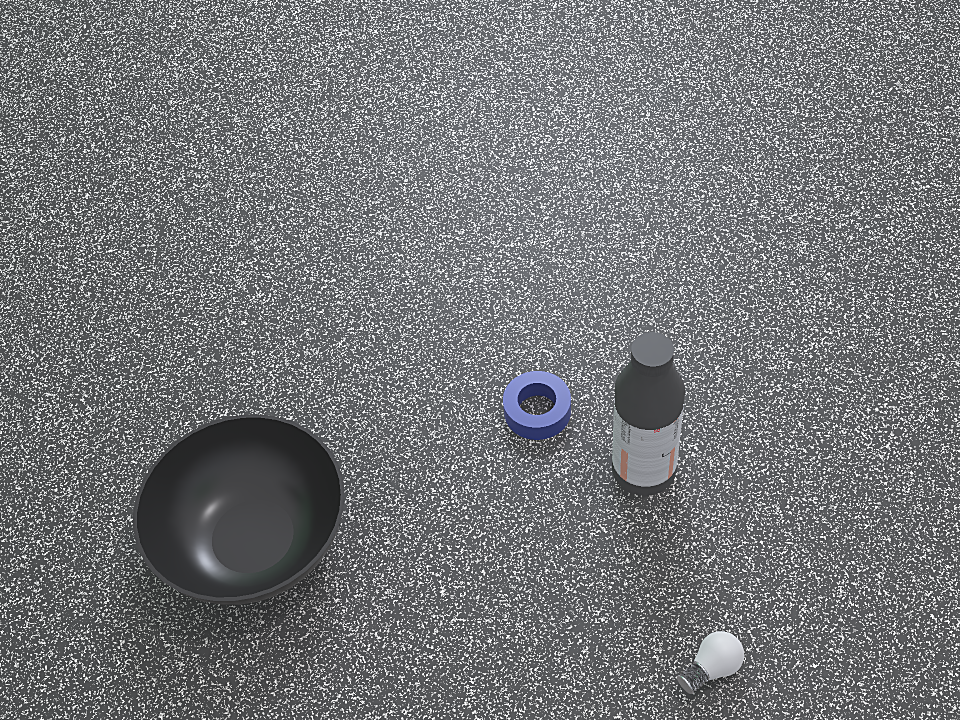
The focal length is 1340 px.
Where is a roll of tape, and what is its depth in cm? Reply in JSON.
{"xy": [537, 388], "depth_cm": 112.2}
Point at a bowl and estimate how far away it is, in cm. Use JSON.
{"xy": [239, 509], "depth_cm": 108.0}
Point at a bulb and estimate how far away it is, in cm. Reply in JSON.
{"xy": [713, 661], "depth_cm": 95.6}
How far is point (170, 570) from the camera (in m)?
1.022
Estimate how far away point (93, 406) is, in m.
1.153
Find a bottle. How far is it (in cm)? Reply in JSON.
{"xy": [647, 417], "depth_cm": 97.5}
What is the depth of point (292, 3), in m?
1.444
